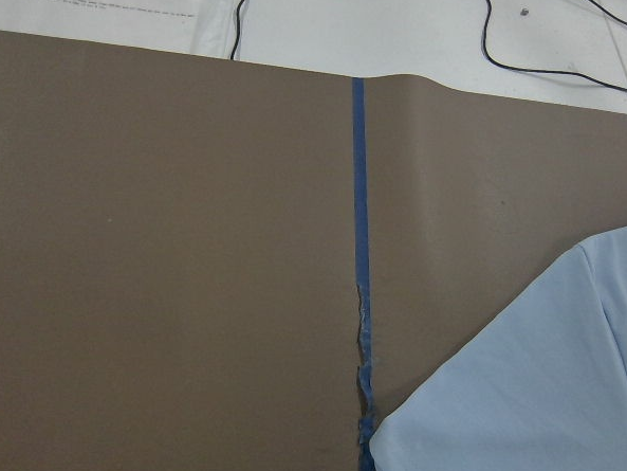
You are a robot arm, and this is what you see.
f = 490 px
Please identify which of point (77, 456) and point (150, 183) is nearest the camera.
Point (77, 456).
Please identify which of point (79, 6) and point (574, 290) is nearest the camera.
Point (574, 290).
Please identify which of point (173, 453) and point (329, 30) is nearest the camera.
Point (173, 453).
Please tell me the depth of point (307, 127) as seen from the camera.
40.9 centimetres.
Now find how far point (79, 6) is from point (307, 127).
34.9 centimetres.
